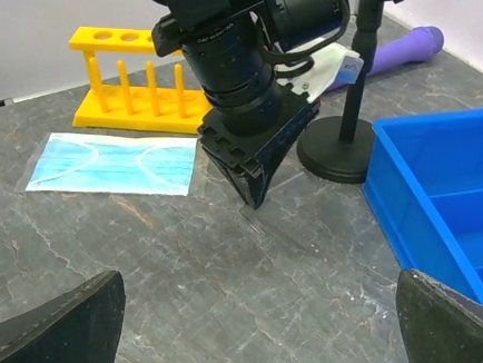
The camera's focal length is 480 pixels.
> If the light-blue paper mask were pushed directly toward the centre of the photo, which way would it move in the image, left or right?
Right
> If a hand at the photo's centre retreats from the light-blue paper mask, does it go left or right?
Right
